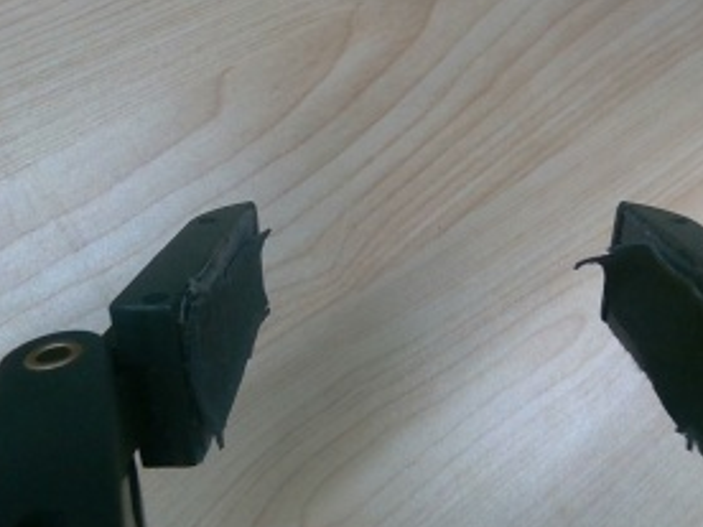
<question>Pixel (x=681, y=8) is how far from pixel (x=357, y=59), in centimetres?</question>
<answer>13.5 cm.</answer>
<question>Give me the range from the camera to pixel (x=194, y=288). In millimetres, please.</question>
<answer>79 mm.</answer>
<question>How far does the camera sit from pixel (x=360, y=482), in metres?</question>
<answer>0.154 m.</answer>
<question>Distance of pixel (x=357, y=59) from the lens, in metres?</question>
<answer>0.189 m.</answer>
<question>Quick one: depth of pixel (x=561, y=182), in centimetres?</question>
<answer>18.4 cm.</answer>
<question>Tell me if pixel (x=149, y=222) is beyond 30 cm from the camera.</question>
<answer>No.</answer>
